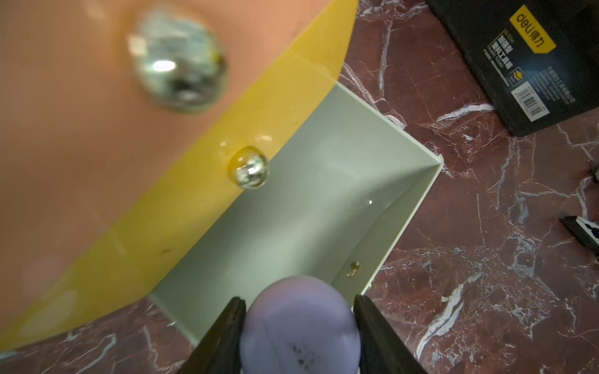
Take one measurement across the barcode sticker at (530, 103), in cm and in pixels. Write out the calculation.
Real size ≈ 4.2 cm
Edge pixels: (519, 86), (540, 117)
Size in pixels = sqrt((540 - 519)^2 + (117 - 86)^2) = 37 px
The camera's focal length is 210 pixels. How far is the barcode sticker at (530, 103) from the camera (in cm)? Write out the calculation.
Depth = focal length * real size / size in pixels = 210 * 4.2 / 37 = 23.8 cm
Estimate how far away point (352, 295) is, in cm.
16.0
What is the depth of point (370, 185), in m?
0.235
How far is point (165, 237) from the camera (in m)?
0.108
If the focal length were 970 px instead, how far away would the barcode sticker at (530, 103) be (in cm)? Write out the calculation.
Depth = focal length * real size / size in pixels = 970 * 4.2 / 37 = 110.1 cm
